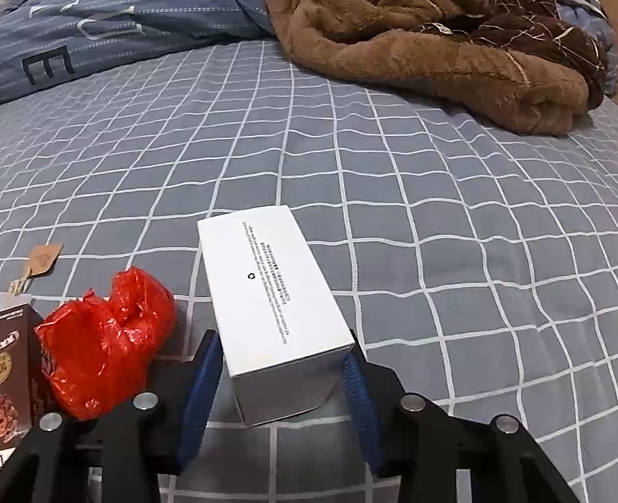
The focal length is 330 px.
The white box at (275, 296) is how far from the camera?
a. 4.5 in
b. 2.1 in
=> a
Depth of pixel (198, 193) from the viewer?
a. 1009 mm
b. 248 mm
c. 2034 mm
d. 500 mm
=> b
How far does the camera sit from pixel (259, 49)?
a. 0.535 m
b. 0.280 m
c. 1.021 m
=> a
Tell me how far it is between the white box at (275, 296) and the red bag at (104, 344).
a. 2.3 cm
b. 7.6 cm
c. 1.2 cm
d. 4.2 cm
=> b
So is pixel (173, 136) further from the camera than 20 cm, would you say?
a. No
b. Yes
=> b
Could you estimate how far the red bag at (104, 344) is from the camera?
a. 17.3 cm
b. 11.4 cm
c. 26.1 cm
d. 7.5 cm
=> b
